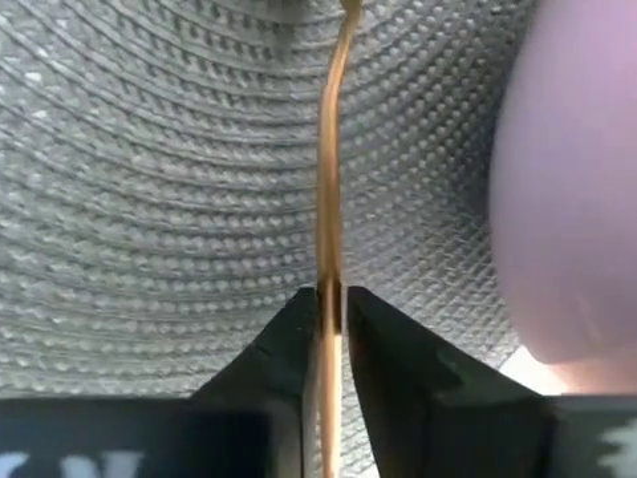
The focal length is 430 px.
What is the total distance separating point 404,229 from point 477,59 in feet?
0.174

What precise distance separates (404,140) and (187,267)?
6.8cm

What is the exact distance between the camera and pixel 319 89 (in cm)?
10.4

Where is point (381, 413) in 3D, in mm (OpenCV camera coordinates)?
(11, 31, 79)

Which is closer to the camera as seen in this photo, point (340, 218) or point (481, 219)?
point (340, 218)

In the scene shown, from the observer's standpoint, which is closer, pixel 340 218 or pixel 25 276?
pixel 25 276

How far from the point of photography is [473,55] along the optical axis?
0.413 feet

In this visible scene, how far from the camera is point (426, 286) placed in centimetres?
13.9

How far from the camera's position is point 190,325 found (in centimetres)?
10.2

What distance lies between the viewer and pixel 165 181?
0.296 ft

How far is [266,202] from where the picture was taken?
10.5cm

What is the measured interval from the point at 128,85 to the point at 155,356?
2.38 inches

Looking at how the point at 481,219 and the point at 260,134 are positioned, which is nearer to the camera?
the point at 260,134

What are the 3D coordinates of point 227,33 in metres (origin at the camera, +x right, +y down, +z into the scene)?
(-0.019, -0.043, 0.089)

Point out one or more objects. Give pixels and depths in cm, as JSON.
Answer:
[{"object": "dark-grey mat", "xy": [88, 174], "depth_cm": 8.1}, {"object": "gold spoon", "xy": [332, 159], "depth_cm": 11.1}]

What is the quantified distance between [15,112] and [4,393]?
56 mm

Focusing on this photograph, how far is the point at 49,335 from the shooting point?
85 millimetres

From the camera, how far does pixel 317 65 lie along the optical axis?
0.102 m
